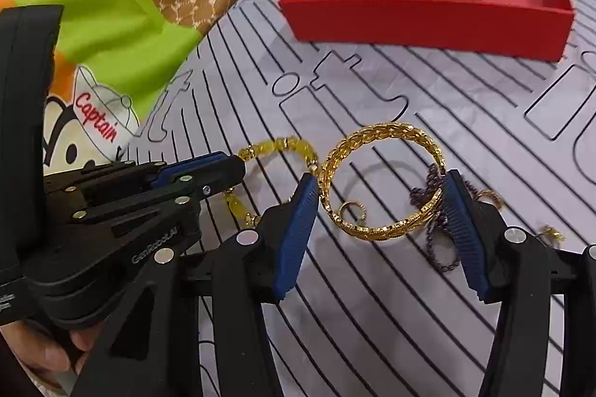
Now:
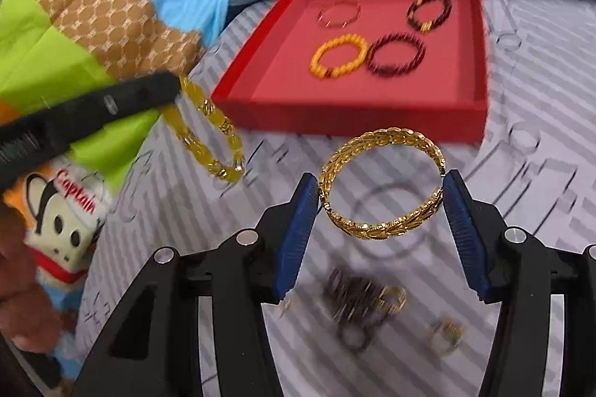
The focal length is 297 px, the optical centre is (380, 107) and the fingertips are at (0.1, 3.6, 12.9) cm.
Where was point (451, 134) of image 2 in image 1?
[535, 44]
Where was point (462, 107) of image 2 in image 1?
[550, 10]
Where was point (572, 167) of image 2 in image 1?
out of view
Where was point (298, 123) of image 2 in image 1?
[372, 35]
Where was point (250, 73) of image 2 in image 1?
out of view
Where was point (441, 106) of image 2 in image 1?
[528, 11]
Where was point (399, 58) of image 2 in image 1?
out of view
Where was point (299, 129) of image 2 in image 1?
[372, 40]
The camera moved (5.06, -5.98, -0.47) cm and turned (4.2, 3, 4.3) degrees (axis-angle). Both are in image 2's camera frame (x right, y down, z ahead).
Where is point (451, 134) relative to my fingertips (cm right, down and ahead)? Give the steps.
Same point in image 1: (535, 44)
Lens distortion: too large to triangulate
Depth by eye ≈ 21.0 cm
Right of the camera = (x − centre x) × depth / focal length = (451 − 380) × 21.0 / 297 = 5.0 cm
Down from the camera = (y − centre y) × depth / focal length = (134 − 107) × 21.0 / 297 = 1.9 cm
From the fingertips = (right, down, depth) − fingertips = (5.0, 1.9, 21.0) − (0.1, 3.6, 12.9) = (4.9, -1.7, 8.1) cm
Between the fingers? no
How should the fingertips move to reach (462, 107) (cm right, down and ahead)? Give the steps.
Same point in image 1: (550, 10)
Lens distortion: too large to triangulate
Depth by eye ≈ 18.4 cm
Right of the camera = (x − centre x) × depth / focal length = (462 − 380) × 18.4 / 297 = 5.1 cm
Down from the camera = (y − centre y) × depth / focal length = (107 − 107) × 18.4 / 297 = 0.0 cm
From the fingertips = (right, down, depth) − fingertips = (5.1, 0.0, 18.4) − (0.1, 3.6, 12.9) = (5.0, -3.6, 5.5) cm
Between the fingers? no
